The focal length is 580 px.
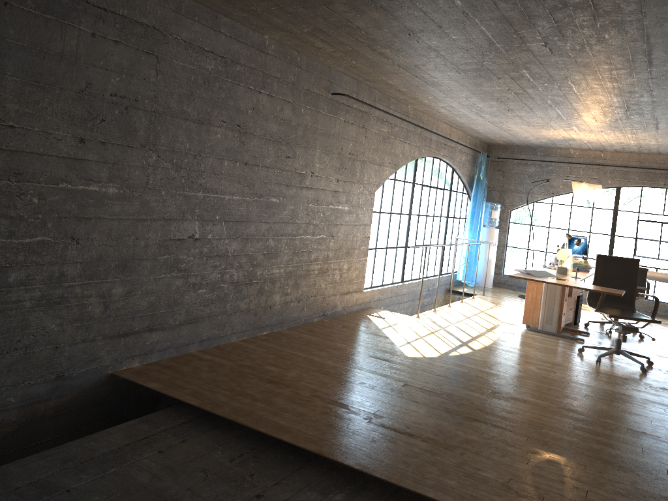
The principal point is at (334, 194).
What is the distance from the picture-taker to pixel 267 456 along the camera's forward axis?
2.96 meters

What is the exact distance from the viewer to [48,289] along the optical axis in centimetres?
326

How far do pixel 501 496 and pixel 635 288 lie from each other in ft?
12.8

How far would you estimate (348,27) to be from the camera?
4182 millimetres

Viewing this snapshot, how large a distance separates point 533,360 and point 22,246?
4317mm

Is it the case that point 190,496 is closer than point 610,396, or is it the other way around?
point 190,496

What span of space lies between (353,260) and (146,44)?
3.52 m

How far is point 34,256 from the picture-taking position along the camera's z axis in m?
3.17

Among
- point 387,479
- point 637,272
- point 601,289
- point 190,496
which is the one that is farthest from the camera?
point 637,272

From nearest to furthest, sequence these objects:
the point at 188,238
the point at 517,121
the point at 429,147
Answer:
the point at 188,238, the point at 517,121, the point at 429,147

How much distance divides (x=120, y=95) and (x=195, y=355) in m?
1.95

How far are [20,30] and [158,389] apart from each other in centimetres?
217

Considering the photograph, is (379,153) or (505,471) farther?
(379,153)

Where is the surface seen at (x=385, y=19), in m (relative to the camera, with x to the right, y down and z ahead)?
(0.35, -1.18, 3.90)

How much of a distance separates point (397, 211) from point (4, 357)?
29.6m

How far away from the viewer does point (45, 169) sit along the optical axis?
10.4 feet

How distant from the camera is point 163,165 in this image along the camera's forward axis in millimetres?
3894

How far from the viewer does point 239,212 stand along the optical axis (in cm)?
464

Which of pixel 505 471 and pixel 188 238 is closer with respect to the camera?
pixel 505 471

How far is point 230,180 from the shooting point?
4.50 meters

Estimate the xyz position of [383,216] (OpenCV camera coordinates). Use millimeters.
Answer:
(2815, 1260, 32479)

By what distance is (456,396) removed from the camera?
4011 mm

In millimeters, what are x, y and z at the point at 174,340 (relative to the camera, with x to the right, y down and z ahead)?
(-1151, 1051, 4155)
